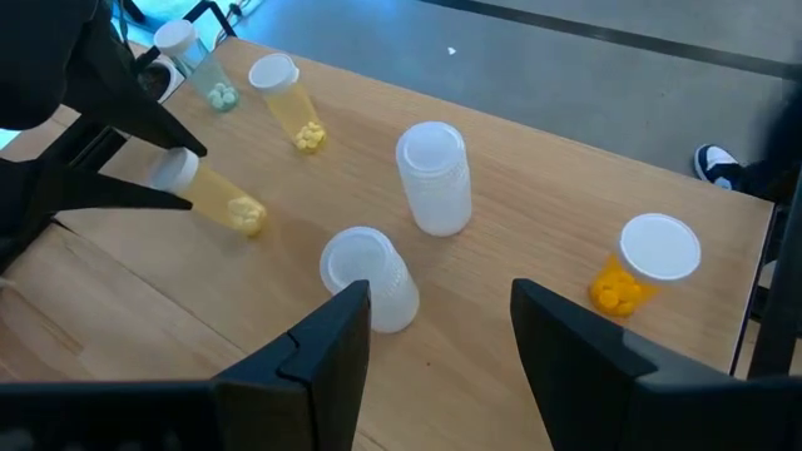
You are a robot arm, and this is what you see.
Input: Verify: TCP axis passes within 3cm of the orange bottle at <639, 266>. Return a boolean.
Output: False
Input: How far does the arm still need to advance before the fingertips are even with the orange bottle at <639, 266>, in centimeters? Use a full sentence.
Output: The along-axis distance from the fingertips to the orange bottle at <639, 266> works out to 3.5cm.
